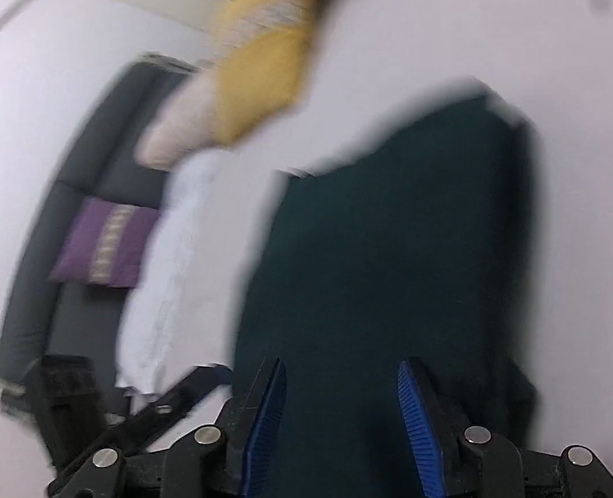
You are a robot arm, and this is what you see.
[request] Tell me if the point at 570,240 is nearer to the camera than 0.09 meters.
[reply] no
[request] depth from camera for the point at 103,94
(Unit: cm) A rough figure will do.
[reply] 162 centimeters
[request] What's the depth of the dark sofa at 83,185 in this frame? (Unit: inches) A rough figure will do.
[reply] 55 inches
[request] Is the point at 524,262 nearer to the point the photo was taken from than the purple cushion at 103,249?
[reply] yes
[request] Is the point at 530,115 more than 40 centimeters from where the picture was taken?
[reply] no
